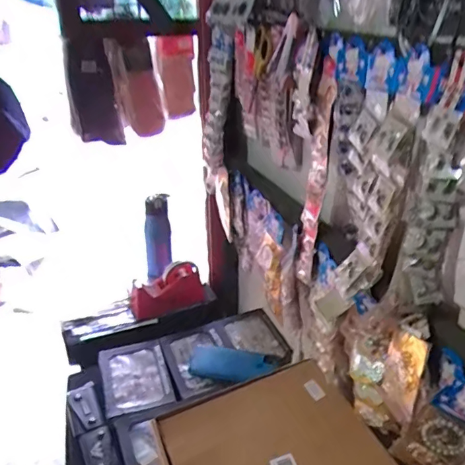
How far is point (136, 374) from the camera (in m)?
0.862
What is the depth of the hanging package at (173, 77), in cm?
112.2
